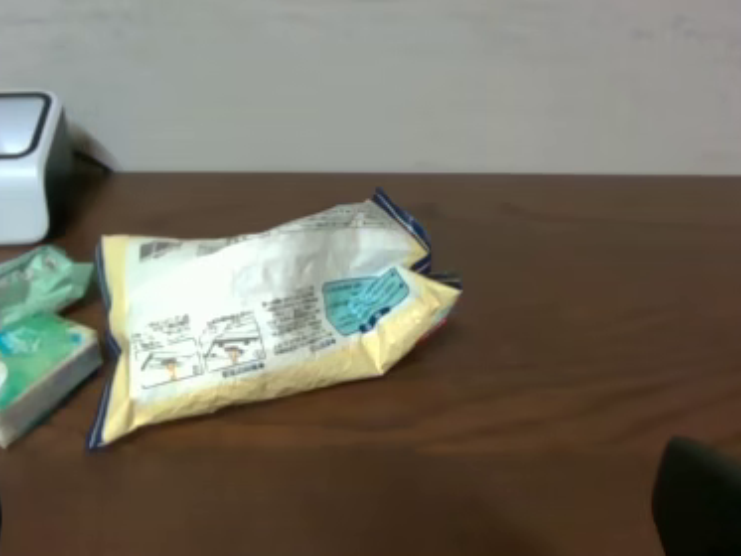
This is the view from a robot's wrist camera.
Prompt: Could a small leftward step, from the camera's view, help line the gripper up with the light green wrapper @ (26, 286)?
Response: yes

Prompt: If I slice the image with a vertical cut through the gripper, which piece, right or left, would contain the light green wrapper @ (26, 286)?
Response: left

